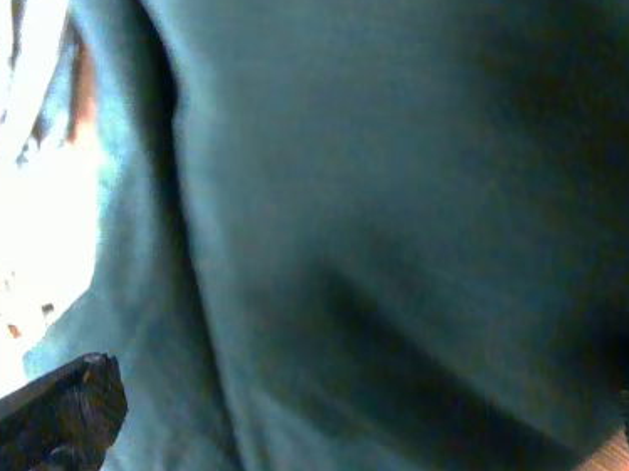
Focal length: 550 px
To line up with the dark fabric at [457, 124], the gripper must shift right.
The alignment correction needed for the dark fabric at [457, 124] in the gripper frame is 1.7 cm right and 3.7 cm up.
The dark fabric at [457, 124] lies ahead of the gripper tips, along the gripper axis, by 3.0 cm.
